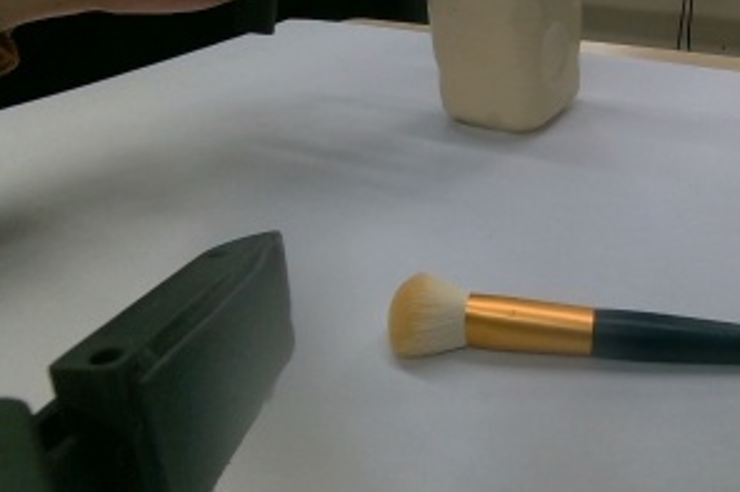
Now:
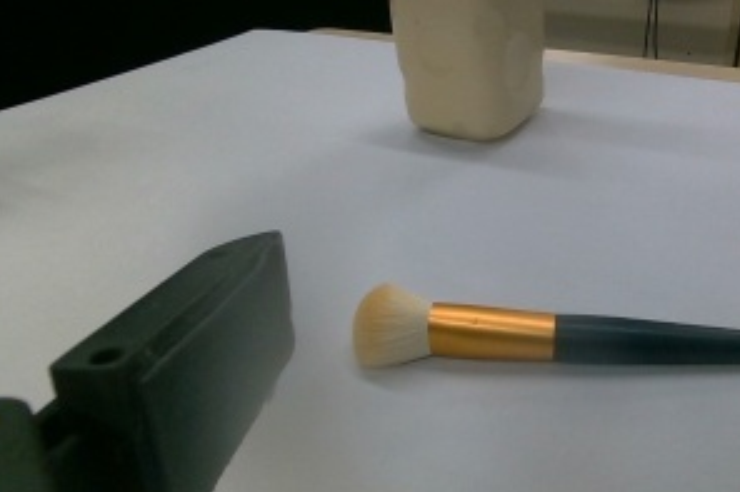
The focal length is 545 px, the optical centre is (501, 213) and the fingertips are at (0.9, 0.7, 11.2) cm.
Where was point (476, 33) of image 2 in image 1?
[513, 23]
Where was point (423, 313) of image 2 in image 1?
[460, 303]
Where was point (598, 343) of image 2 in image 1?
[631, 338]
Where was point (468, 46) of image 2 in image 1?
[506, 35]
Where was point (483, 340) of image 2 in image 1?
[519, 333]
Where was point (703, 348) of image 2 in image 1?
[725, 345]
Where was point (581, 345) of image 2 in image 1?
[614, 340]
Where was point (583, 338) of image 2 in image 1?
[619, 333]
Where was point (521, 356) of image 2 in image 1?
[556, 349]
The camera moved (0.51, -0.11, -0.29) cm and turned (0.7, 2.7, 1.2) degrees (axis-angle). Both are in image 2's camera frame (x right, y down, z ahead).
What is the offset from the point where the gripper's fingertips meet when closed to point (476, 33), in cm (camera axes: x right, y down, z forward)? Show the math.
Match in image 1: (513, 23)
Lens distortion: small
Corrected for the turn = (513, 23) rotated by (-0.7, -2.7, -1.2) degrees = (483, 30)
Disparity in x = 483 - 476 = 7 px, too small to triangulate
Estimated depth ≈ 31.9 cm
Right of the camera = (x - centre x) × depth / focal length = (476 - 501) × 31.9 / 545 = -1.5 cm
Down from the camera = (y - centre y) × depth / focal length = (33 - 213) × 31.9 / 545 = -10.5 cm
From the fingertips = (right, down, depth) - fingertips = (-1.5, -10.5, 31.9) - (0.9, 0.7, 11.2) = (-2.4, -11.2, 20.7) cm
Would closing now pinch that exact spot? no
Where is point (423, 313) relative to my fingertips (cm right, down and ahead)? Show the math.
Match in image 1: (460, 303)
Lens distortion: small
Corrected for the turn = (460, 303) rotated by (-0.7, -2.7, -1.2) degrees = (436, 311)
Disparity in x = 436 - 423 = 13 px
Pixels from centre = 436 - 501 = -65 px
Depth = (focal length × move right - pixels from centre × move ahead) / disparity = (545 × 0.51 - (-65) × (-0.29)) / 13 = (277.95 - 18.85) / 13 = 259.1 / 13 = 19.9 cm
Right of the camera = (x - centre x) × depth / focal length = (423 - 501) × 19.9 / 545 = -2.8 cm
Down from the camera = (y - centre y) × depth / focal length = (313 - 213) × 19.9 / 545 = 3.7 cm
From the fingertips = (right, down, depth) - fingertips = (-2.8, 3.7, 19.9) - (0.9, 0.7, 11.2) = (-3.7, 3.0, 8.7) cm
Would closing now pinch that exact spot? no
